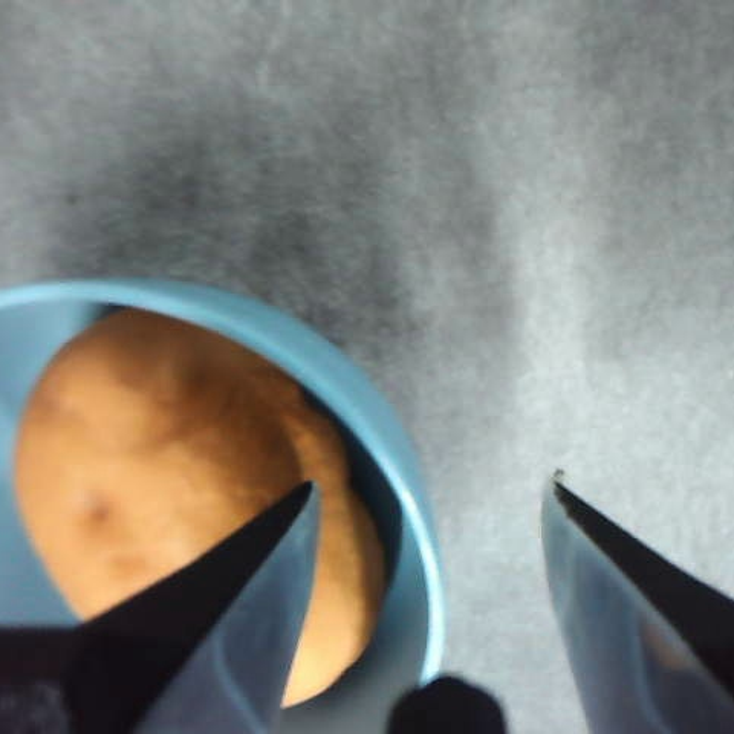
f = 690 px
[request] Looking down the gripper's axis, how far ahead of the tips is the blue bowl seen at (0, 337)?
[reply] 0.6 cm
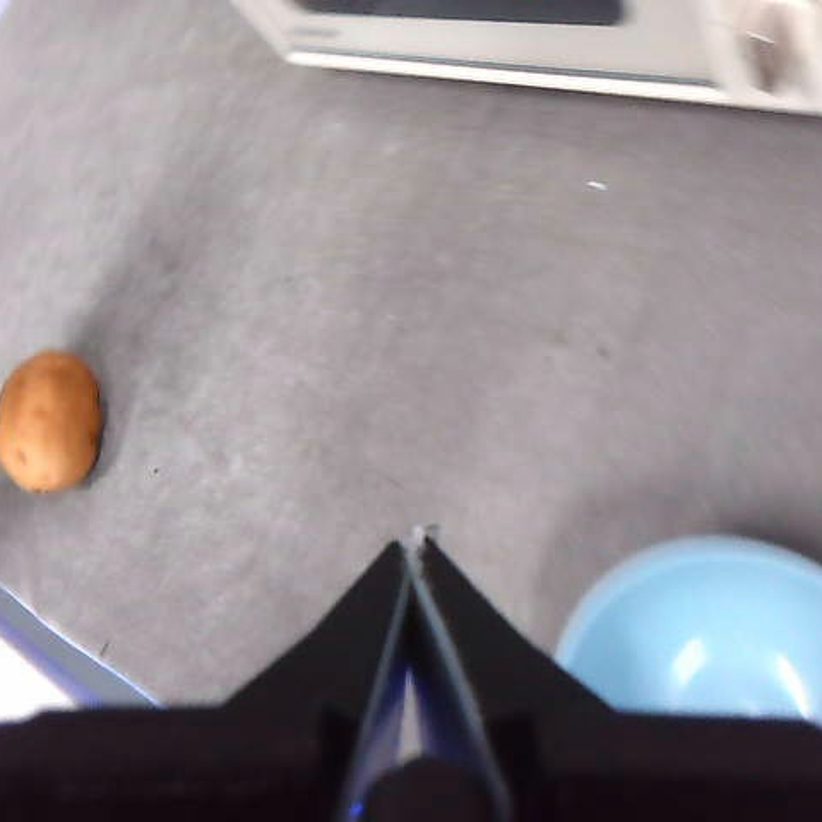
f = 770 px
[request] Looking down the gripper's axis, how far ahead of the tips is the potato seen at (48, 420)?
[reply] 32.9 cm
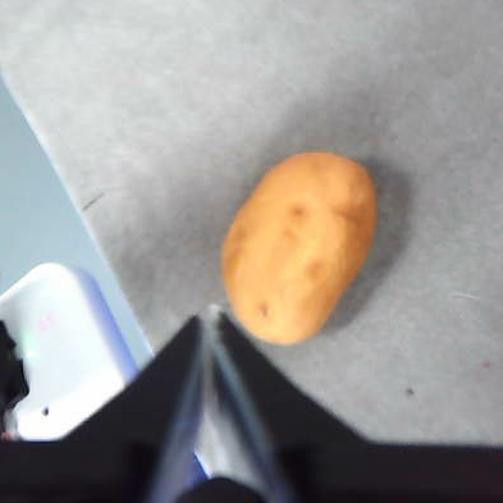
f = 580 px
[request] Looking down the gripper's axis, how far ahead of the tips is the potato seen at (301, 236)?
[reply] 10.8 cm
